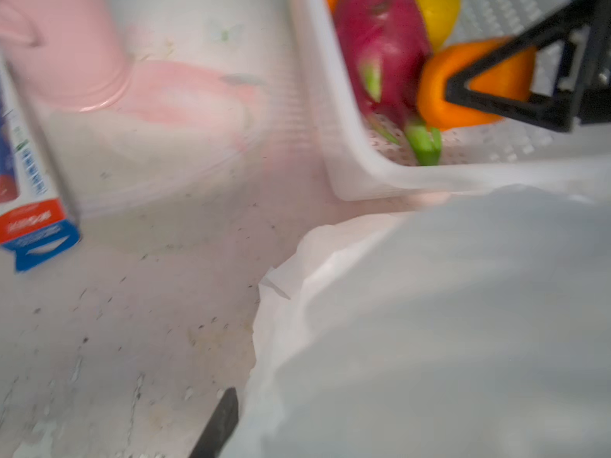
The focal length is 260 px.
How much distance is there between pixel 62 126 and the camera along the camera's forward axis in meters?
0.216

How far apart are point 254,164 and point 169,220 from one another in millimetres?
97

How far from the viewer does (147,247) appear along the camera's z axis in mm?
206

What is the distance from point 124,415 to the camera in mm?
164

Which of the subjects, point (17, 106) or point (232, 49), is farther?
point (232, 49)

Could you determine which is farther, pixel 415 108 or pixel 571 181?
pixel 415 108

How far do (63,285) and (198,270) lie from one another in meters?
0.102

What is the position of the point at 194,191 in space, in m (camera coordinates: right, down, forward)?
(-0.105, -0.032, 0.234)

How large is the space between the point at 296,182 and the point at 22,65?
0.746 feet

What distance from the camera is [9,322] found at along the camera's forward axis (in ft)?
0.526

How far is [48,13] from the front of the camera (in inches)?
6.51

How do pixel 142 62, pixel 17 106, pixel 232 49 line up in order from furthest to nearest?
pixel 232 49
pixel 142 62
pixel 17 106

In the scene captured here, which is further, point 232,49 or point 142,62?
point 232,49

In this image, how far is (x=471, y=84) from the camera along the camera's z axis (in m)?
0.203

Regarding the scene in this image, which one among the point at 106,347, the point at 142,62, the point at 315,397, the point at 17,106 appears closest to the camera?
the point at 315,397

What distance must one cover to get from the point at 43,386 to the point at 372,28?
0.361 m

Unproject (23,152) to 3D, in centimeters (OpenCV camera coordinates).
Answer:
(-22.7, -5.9, 18.8)

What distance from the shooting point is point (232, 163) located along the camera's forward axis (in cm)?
25.5

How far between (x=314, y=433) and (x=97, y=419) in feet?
0.578

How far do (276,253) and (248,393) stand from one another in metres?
0.150

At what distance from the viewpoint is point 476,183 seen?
189 mm

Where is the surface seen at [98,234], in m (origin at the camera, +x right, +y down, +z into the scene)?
(-0.173, 0.004, 0.198)

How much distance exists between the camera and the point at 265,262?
0.762 feet
